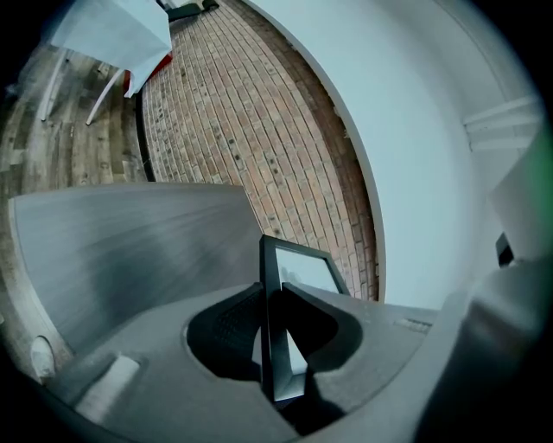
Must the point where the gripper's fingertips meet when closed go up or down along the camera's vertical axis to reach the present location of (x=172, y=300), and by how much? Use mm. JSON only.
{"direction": "down", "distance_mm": 89}

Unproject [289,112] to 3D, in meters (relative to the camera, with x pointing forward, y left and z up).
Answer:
(0.643, -0.083, 0.642)

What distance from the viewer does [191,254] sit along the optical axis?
0.258m

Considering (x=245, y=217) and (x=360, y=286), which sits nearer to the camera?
(x=245, y=217)

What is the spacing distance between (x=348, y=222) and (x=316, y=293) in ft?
2.642

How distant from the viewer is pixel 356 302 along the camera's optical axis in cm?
6.4

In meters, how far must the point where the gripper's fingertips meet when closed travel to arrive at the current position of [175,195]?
0.307

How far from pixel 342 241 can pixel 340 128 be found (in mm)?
708

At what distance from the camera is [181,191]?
0.282 metres

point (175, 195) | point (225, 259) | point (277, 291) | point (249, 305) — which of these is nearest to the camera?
point (249, 305)

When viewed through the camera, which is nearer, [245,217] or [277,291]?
[277,291]

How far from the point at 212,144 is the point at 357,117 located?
33.39 inches

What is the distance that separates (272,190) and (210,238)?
499 mm

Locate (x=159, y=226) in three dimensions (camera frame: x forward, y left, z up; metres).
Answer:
(0.202, 0.222, -0.012)

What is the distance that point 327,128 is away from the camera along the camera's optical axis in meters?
0.646

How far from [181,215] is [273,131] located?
27.00 inches

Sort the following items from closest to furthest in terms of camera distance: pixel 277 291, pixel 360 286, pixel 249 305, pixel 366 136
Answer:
pixel 249 305, pixel 277 291, pixel 366 136, pixel 360 286

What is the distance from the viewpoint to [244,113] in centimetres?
66.1

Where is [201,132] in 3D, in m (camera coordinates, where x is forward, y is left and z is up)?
(0.705, 0.487, 0.580)

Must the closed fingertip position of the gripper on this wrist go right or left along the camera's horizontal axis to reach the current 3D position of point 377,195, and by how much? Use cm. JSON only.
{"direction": "right", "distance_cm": 53.7}

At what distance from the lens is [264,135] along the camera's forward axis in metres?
0.685

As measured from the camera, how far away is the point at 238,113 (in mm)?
664

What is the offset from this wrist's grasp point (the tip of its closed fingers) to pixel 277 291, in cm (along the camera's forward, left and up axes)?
(0.4, 0.5, -1.4)

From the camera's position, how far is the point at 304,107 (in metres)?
0.628

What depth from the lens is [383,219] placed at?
23.95 inches

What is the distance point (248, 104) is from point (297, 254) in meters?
0.926
